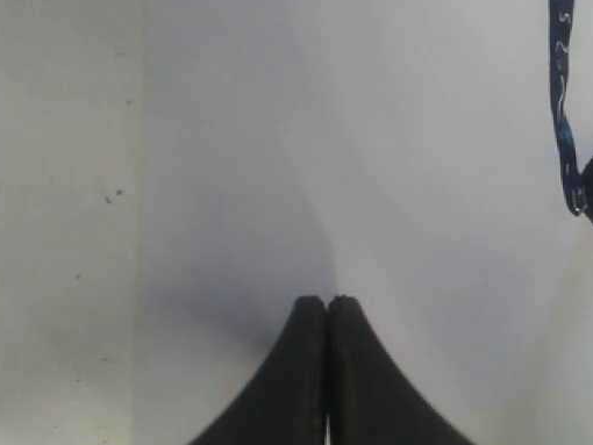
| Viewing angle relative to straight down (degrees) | 26 deg |
